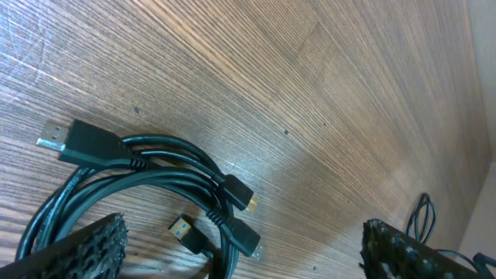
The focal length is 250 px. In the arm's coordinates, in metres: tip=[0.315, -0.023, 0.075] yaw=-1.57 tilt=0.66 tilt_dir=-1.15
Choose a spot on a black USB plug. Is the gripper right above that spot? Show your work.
Black USB plug: pixel (90, 147)
Where the gripper would land: (175, 174)
Offset right in the picture ≈ -0.044 m
Offset up in the picture ≈ 0.024 m
Picture right, in the arm's axes = (cos(yaw), sin(yaw)) = (cos(-1.57), sin(-1.57)) = (0.001, -1.000)
Picture up, in the arm's axes = (-sin(yaw), cos(yaw)) = (1.000, 0.001)
Move = offset right × picture right + offset up × picture up = -0.044 × (0.001, -1.000) + 0.024 × (1.000, 0.001) = (0.024, 0.044) m
Target = tip + move = (0.315, -0.023) + (0.024, 0.044) = (0.339, 0.021) m
Length of the move = √(0.024² + 0.044²) = 0.050 m
Lined up (within 0.02 m)? 0.050 ≥ 0.02, so no
